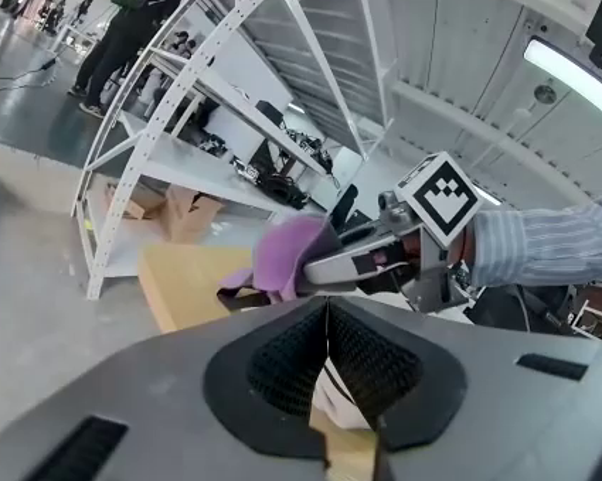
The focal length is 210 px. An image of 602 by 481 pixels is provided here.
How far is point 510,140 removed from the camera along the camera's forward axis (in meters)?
1.84

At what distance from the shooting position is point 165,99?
1.670ft

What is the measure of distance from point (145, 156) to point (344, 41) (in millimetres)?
1445

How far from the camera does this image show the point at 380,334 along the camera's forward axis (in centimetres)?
7.2

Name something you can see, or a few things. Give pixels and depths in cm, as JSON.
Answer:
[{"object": "cloth", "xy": [284, 258], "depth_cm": 23.7}]

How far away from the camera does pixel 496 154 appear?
2340mm

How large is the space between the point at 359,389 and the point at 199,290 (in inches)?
9.85

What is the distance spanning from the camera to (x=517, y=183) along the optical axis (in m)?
2.50

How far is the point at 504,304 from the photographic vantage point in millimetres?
528

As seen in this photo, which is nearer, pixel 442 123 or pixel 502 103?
pixel 502 103

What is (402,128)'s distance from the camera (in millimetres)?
3718

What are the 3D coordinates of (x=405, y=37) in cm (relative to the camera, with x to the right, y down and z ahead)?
(116.9, -226.9, 156.8)

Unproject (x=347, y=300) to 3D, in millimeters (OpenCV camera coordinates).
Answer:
(23, 31, 109)

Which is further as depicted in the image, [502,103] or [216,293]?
[502,103]

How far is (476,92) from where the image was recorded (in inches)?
64.66

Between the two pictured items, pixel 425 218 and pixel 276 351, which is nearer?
pixel 276 351

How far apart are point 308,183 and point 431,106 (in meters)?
2.06

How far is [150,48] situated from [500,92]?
308.5 cm
